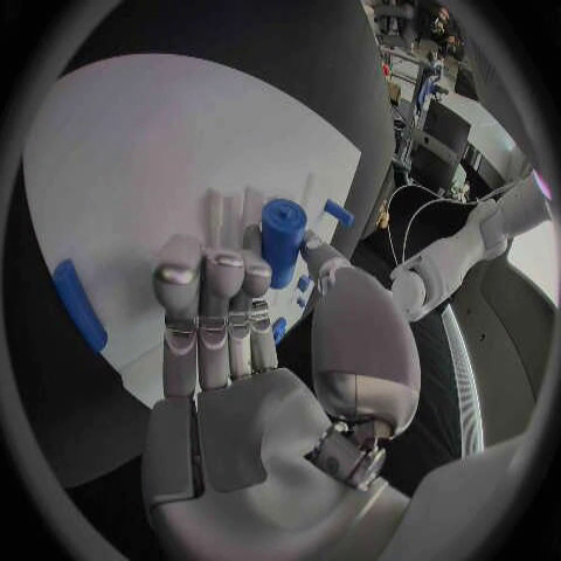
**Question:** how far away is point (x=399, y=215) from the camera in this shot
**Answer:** Depth: 2.165m.

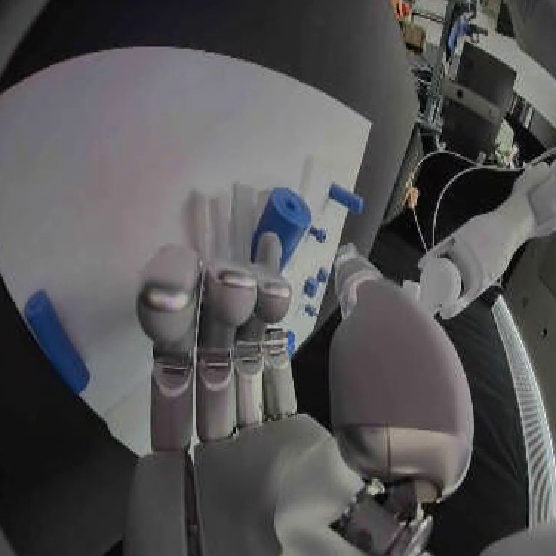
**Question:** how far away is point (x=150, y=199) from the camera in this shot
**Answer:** Depth: 0.095m.

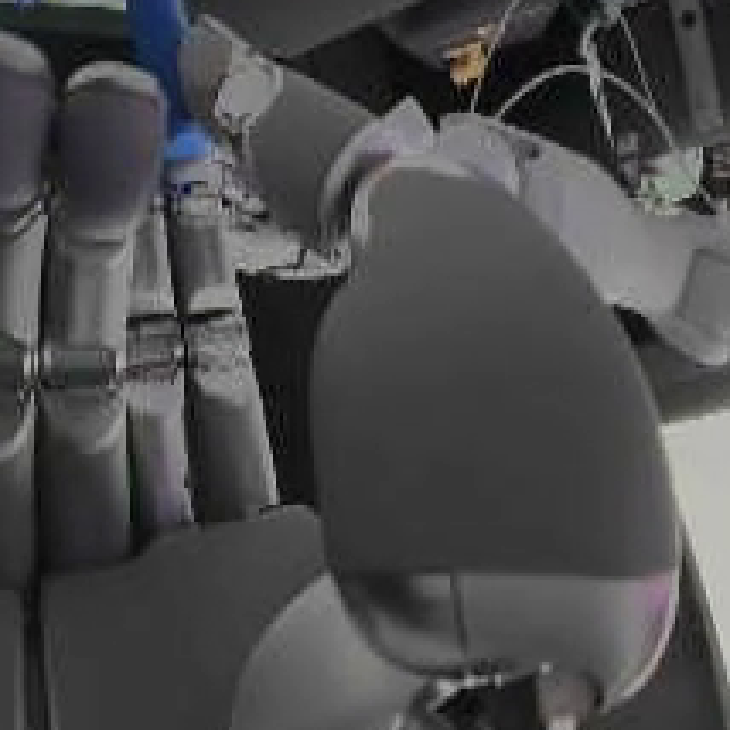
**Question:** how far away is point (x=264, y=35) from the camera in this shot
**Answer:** Depth: 0.542m.

